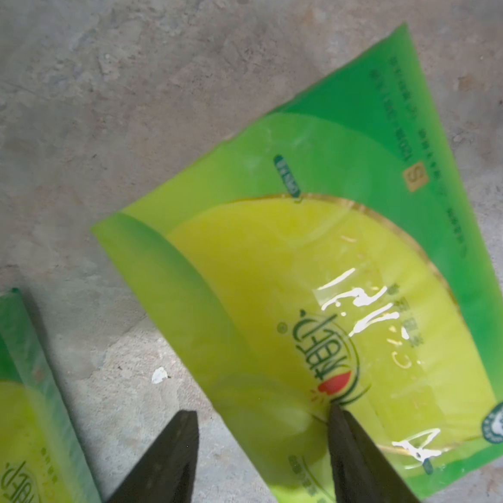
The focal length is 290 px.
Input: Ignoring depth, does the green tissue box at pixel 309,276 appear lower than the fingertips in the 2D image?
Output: no
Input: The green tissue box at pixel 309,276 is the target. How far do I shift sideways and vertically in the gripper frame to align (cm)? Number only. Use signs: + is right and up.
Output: [1.2, 4.6]
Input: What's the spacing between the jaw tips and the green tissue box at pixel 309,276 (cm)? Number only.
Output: 4.8
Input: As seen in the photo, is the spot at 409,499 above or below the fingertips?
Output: below
